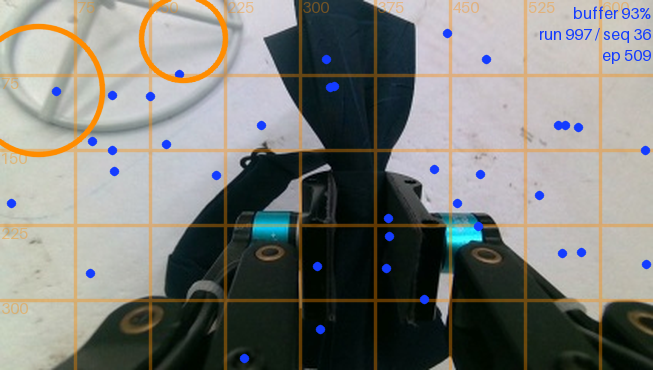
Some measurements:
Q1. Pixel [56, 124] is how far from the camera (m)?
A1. 0.176 meters, roughly.

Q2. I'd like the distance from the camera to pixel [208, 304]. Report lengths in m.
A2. Looks like 0.061 meters.

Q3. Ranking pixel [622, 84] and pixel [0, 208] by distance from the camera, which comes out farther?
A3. Pixel [622, 84], it's more distant.

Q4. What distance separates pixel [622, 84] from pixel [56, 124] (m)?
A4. About 0.332 meters, straight-line.

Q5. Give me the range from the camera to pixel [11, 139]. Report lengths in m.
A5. Roughly 0.174 meters from the viewpoint.

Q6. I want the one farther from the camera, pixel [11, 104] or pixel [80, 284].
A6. It would be pixel [11, 104].

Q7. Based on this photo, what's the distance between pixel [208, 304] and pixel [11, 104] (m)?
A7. 0.206 meters

